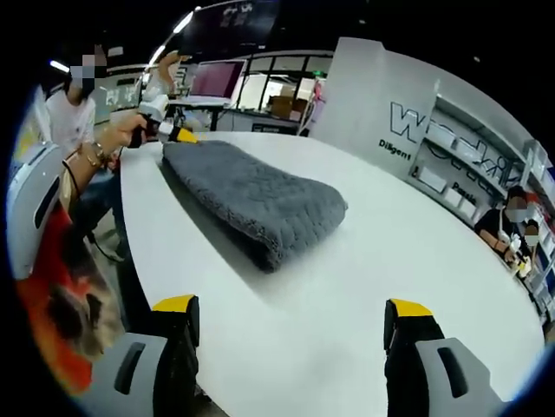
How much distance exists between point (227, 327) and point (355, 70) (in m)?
3.126

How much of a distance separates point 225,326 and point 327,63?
408.5cm

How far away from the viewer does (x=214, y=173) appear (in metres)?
0.263

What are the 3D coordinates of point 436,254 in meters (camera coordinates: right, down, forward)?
(0.328, 0.085, 0.299)

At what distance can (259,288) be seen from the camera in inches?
6.28

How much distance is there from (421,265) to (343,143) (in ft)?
8.704

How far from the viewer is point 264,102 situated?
150.52 inches

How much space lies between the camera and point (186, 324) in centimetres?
7.0

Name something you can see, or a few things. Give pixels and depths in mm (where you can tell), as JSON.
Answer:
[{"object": "white table", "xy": [415, 261], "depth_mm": 260}, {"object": "grey quilted towel", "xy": [260, 196], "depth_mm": 233}, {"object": "person", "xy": [68, 129]}]

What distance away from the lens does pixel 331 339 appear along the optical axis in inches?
5.10

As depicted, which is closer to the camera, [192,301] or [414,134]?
[192,301]

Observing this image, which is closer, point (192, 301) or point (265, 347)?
point (192, 301)

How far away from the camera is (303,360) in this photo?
0.109 m

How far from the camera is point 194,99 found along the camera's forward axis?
698 millimetres

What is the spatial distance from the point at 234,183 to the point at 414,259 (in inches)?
12.77

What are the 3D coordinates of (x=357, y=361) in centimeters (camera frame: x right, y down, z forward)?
(6.0, 12.4, 11.1)

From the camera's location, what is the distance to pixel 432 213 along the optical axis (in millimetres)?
571

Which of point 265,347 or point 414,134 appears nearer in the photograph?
point 265,347
